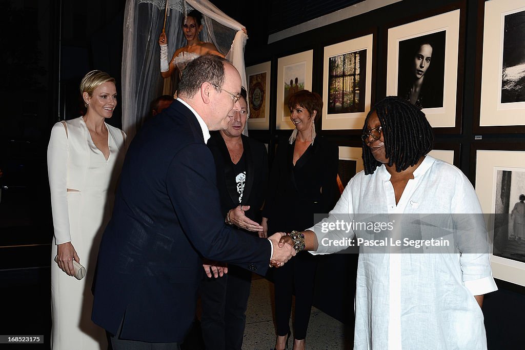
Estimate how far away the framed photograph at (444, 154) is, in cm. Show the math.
Edge pixels: (430, 151), (459, 162)
Physical span ≈ 21.0 cm
Span in the image = √((459 - 430)² + (162 - 151)²) = 31 px
Focal length ≈ 440 px
Distance = focal length · physical span / span in the image = 440 · 21.0 / 31 = 298.1 cm
